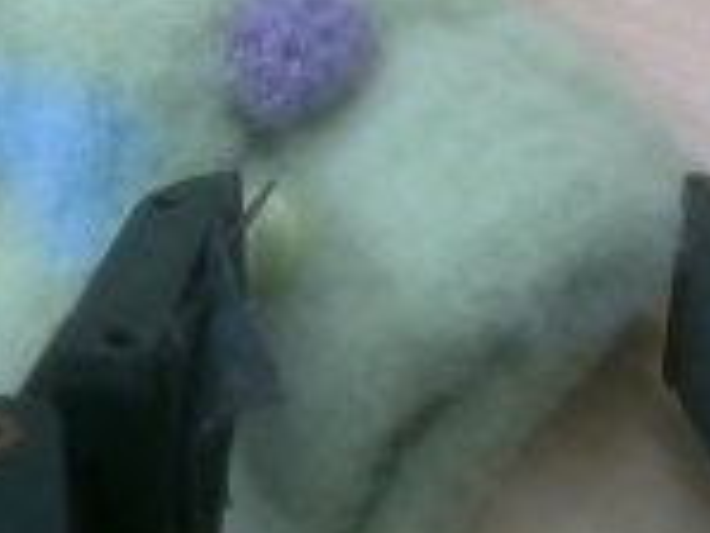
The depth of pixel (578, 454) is 0.119m.
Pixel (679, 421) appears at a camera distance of 0.116m.
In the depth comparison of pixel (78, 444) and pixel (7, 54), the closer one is pixel (78, 444).
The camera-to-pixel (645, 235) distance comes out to 0.094m.
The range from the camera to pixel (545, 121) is 0.093m.
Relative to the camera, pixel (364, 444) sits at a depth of 0.093m.
